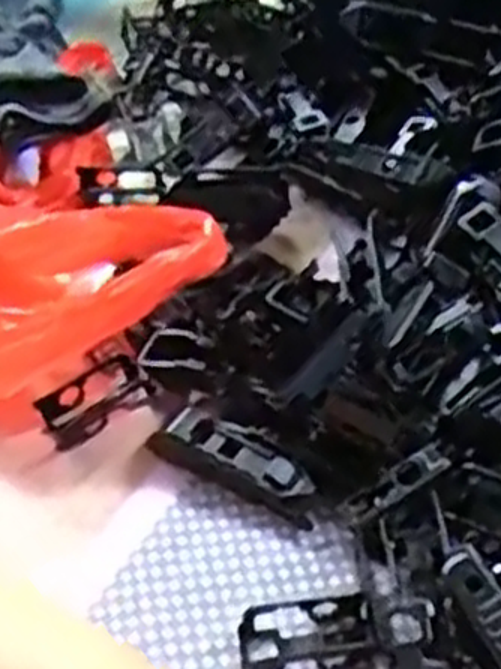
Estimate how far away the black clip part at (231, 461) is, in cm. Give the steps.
Edges: (162, 426), (315, 503)
Actual span ≈ 5.8 cm
Apparent span = √((315 - 162)² + (503 - 426)²) = 171 px
Focal length ≈ 1010 px
Distance from the camera = focal length × actual span / apparent span = 1010 × 5.8 / 171 = 34.3 cm
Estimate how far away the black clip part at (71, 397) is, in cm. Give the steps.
Edges: (44, 431), (142, 373)
Actual span ≈ 4.1 cm
Apparent span = √((142 - 44)² + (431 - 373)²) = 114 px
Distance from the camera = focal length × actual span / apparent span = 1010 × 4.1 / 114 = 36.3 cm
